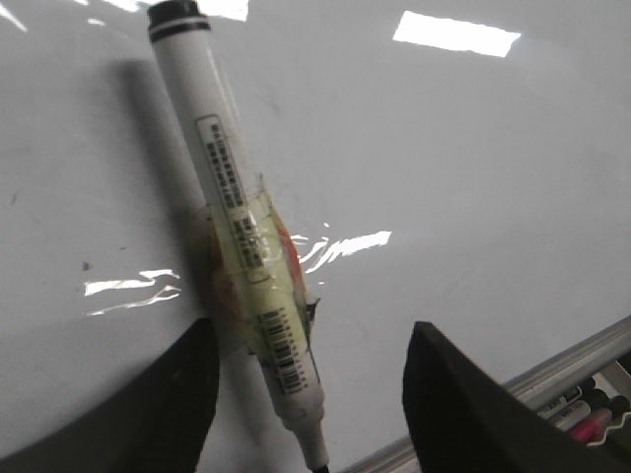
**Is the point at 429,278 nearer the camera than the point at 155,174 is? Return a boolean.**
False

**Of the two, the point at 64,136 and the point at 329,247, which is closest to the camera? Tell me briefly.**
the point at 64,136

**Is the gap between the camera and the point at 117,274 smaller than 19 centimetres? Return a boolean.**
True

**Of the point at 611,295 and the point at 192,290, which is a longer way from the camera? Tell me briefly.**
It's the point at 611,295.

